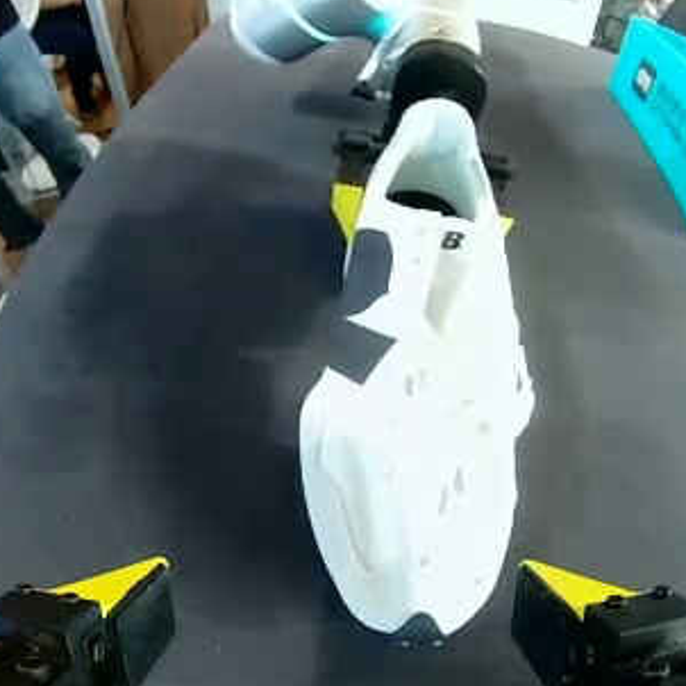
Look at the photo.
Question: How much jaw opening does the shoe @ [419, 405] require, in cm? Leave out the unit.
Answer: 9.7

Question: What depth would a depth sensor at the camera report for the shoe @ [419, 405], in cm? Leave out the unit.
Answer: 20.1

